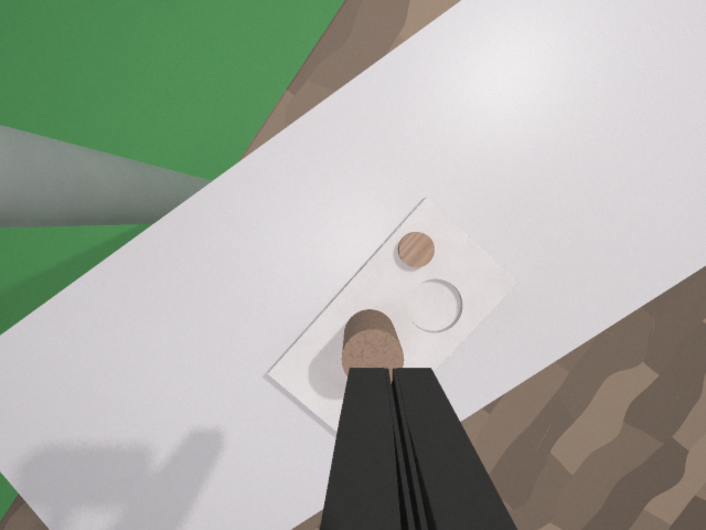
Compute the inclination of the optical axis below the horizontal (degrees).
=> 83°.
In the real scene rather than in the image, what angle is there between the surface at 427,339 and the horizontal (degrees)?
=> 0°.
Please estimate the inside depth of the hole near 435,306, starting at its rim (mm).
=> 7 mm.
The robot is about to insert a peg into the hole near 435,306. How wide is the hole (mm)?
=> 43 mm.
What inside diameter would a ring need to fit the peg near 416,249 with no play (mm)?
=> 27 mm.
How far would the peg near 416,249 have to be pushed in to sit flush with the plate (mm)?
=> 8 mm.
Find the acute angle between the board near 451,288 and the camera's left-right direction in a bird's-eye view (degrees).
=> 48°.
